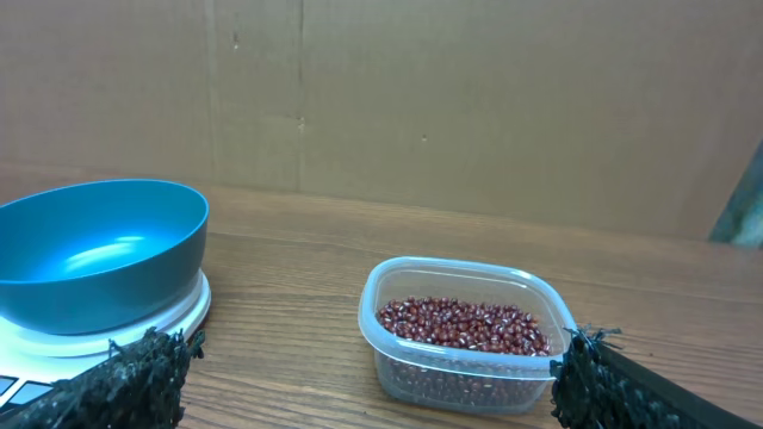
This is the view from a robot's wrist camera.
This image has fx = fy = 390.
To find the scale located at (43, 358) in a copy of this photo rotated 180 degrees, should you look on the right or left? right
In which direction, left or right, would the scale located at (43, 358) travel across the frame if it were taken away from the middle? left
